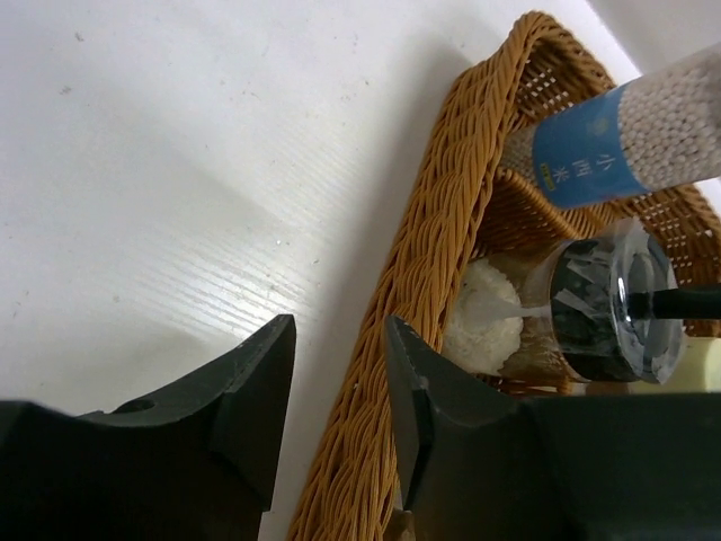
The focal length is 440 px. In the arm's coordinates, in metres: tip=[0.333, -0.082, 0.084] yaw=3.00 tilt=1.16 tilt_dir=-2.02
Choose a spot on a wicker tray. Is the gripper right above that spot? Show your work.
Wicker tray: pixel (471, 209)
Where the gripper would land: (257, 334)
Offset right in the picture: about 0.077 m
Offset up in the picture: about 0.057 m
Picture right, in the arm's axes = (cos(yaw), sin(yaw)) = (cos(3.00), sin(3.00)) = (-0.990, 0.141)
Picture up, in the arm's axes = (-sin(yaw), cos(yaw)) = (-0.141, -0.990)
Move = offset right * picture right + offset up * picture up = 0.077 * (-0.990, 0.141) + 0.057 * (-0.141, -0.990) = (-0.084, -0.046) m
New position = tip + move = (0.333, -0.082) + (-0.084, -0.046) = (0.249, -0.128) m
Length of the move = sqrt((-0.084)^2 + (-0.046)^2) = 0.096 m
Lined up (within 0.02 m)? 0.096 >= 0.02, so no
